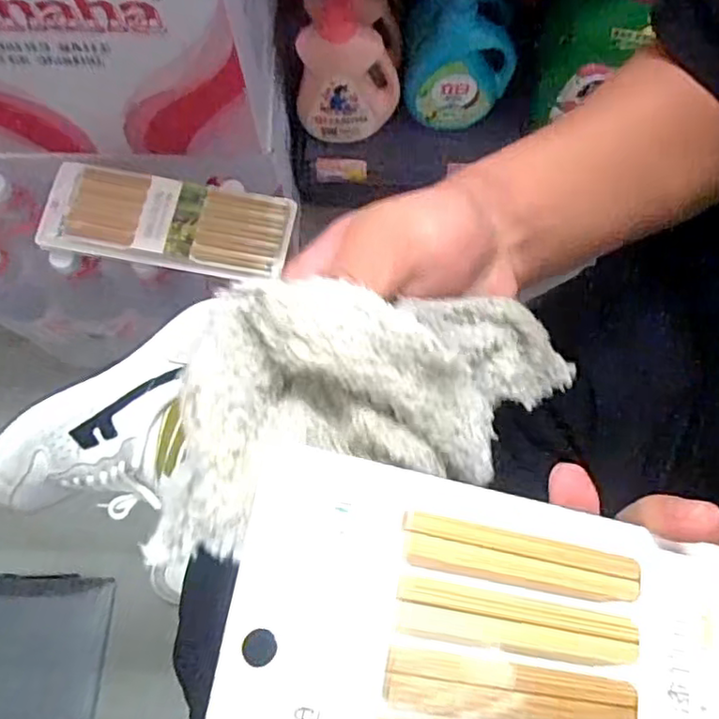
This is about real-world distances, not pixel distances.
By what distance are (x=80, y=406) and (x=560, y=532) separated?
1.323 feet

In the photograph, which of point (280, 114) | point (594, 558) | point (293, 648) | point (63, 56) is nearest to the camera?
point (293, 648)

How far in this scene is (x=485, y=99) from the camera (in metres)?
0.920

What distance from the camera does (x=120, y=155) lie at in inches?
31.24

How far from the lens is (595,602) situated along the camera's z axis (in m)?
0.190

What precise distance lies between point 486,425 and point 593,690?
3.90 inches

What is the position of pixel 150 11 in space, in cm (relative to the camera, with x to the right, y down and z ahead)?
(-19.2, -32.0, 58.0)

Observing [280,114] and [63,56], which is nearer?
[63,56]

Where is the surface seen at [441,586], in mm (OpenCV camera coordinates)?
(23, 64, 178)

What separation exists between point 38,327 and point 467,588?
77.5 cm

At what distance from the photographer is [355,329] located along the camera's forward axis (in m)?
0.207

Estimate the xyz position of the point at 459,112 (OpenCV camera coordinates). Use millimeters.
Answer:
(148, -367, 935)

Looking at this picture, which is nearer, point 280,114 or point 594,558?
point 594,558

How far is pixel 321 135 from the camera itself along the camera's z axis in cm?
95.1

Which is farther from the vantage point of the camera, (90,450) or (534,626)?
(90,450)

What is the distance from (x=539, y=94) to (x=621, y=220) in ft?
2.236

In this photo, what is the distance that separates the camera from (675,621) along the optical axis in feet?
0.641

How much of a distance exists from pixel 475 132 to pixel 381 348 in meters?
0.849

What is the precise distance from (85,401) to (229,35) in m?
0.371

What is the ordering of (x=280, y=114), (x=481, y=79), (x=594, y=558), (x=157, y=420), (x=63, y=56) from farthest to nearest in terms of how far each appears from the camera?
(x=481, y=79) → (x=280, y=114) → (x=63, y=56) → (x=157, y=420) → (x=594, y=558)

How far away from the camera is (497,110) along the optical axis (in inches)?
37.08

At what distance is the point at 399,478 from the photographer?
190 mm

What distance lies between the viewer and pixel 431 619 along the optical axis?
175 millimetres
